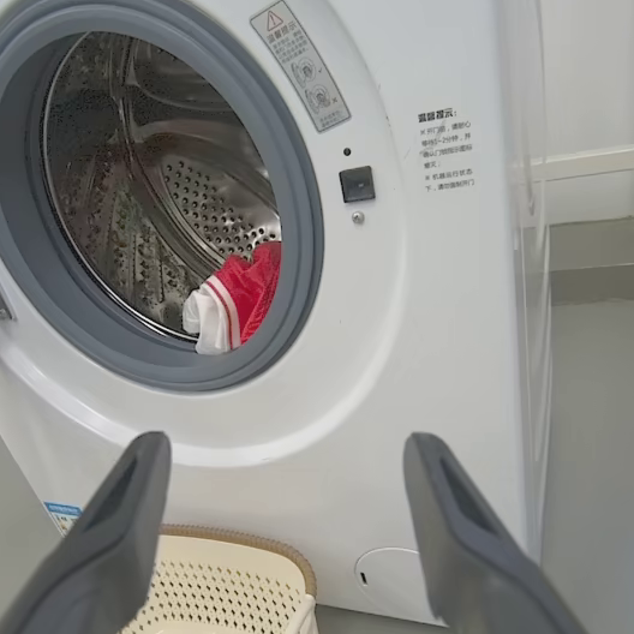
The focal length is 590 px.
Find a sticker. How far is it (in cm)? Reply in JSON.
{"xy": [276, 23], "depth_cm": 34.1}
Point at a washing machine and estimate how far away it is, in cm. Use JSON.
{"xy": [127, 101], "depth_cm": 66.1}
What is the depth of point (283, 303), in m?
0.45
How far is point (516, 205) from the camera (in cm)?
34.3
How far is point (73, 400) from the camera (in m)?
0.59
